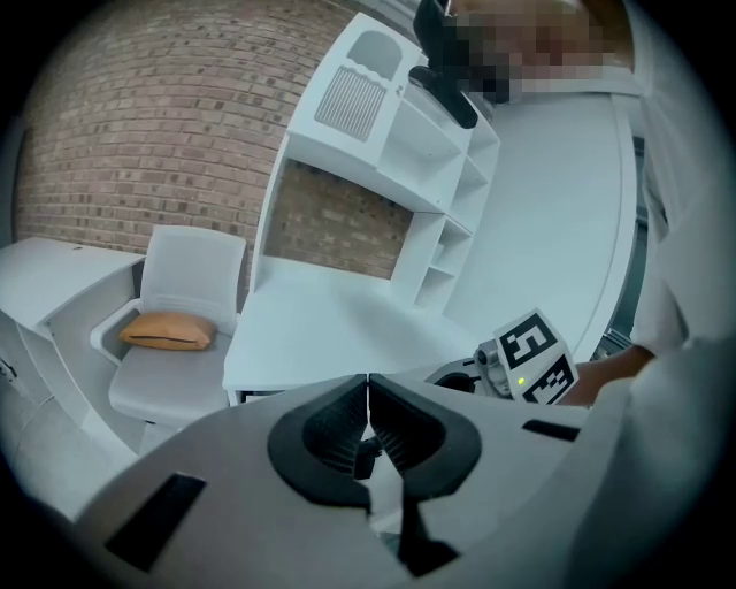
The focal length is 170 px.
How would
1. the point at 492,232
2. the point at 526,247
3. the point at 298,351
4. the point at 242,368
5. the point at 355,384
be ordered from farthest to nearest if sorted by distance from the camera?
the point at 492,232 → the point at 526,247 → the point at 298,351 → the point at 242,368 → the point at 355,384

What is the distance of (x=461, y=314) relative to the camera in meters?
1.125

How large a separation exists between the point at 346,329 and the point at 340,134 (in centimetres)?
58.8

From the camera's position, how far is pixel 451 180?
0.686 metres

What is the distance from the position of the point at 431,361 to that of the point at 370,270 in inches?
25.79

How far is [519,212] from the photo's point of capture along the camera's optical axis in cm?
83.9

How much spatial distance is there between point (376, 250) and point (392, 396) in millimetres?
952

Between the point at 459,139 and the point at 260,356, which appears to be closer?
the point at 260,356

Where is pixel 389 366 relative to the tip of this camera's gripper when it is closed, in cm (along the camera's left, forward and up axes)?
(-5.1, 30.2, -13.2)

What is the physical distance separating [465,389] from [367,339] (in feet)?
1.061

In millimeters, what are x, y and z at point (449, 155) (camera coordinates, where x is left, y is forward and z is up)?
(-412, 682, 670)

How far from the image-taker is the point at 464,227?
2.606ft

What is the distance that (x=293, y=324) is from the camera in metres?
0.440

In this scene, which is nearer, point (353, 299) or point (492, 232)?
point (353, 299)

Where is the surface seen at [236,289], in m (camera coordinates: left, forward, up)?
(0.535, 0.629, 0.010)

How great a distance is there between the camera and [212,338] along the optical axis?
0.546 metres

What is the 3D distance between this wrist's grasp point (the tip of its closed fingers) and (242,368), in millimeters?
291

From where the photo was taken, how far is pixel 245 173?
0.560m

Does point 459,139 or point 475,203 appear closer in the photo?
point 459,139

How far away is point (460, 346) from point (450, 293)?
38.5 cm

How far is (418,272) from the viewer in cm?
83.4

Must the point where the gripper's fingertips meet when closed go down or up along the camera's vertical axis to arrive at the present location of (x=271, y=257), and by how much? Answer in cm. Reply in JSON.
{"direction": "up", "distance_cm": 20.4}

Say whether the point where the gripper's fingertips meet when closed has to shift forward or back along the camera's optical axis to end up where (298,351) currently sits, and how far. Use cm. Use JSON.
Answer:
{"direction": "forward", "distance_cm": 25.0}

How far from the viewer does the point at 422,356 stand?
50.2 cm

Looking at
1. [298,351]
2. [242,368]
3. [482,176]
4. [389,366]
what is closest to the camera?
[242,368]

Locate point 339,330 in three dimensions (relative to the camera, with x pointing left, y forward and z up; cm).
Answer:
(7.3, 49.2, -11.2)

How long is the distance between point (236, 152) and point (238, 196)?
0.191 meters
